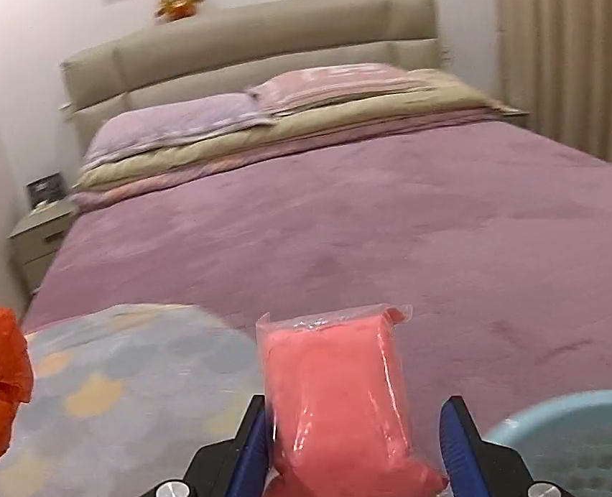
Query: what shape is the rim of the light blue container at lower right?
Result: curved, looks rounded
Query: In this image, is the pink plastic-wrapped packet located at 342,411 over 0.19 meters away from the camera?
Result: no
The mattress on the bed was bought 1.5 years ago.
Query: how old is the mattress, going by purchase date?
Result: 1.5 years
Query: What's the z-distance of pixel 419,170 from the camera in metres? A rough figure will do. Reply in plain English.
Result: Maybe 1.23 meters.
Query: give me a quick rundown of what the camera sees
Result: A bedroom with a large bed covered in a mauve-pink spread, with pillows against a beige padded headboard and a nightstand on the left. In the foreground a pinkish-red item in clear plastic sits between the gripper fingers, with a patterned grey cloth to the left and part of a light blue basket or tub at lower right.
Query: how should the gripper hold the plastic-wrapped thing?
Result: Squeeze gently across its sides, since the wrap looks thin and slippery and could tear or slip.
